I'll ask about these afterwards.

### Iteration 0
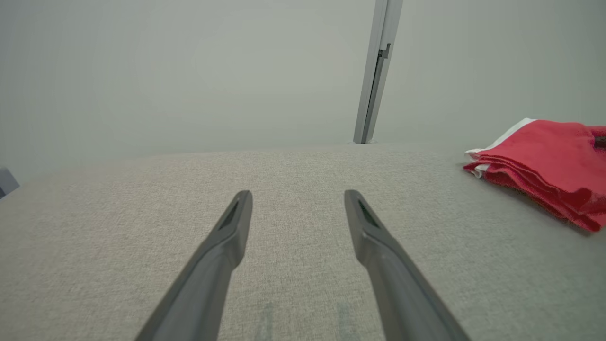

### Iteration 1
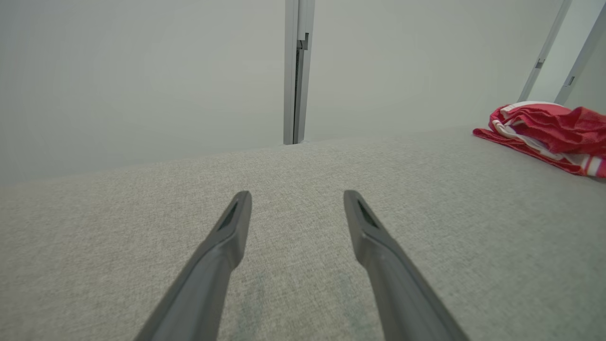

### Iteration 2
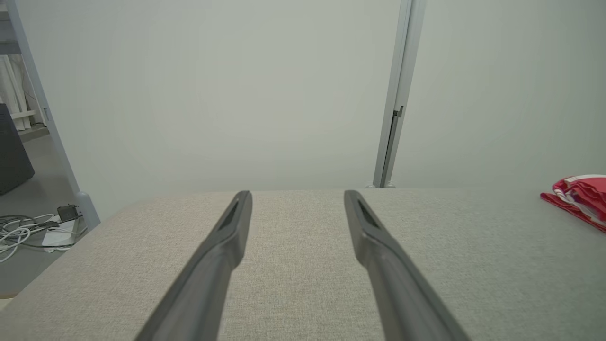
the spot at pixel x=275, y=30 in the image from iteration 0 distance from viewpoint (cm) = 47.4
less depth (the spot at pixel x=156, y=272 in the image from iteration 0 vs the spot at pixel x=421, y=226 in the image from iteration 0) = spot at pixel x=156, y=272 in the image from iteration 0
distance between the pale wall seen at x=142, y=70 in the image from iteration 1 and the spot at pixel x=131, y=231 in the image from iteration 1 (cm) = 33.4
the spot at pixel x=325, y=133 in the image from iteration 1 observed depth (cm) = 63.2
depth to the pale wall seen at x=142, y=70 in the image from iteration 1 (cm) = 39.0
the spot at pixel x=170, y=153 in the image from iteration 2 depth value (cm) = 64.8
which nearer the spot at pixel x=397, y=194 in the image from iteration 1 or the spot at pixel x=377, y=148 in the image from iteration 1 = spot at pixel x=397, y=194 in the image from iteration 1
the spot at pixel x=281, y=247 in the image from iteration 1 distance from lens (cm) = 16.3
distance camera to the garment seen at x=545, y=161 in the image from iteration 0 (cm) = 22.9
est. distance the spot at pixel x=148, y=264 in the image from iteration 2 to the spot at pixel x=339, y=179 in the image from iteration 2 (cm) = 54.9
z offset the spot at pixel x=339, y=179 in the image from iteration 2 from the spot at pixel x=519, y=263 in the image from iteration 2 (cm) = 45.8
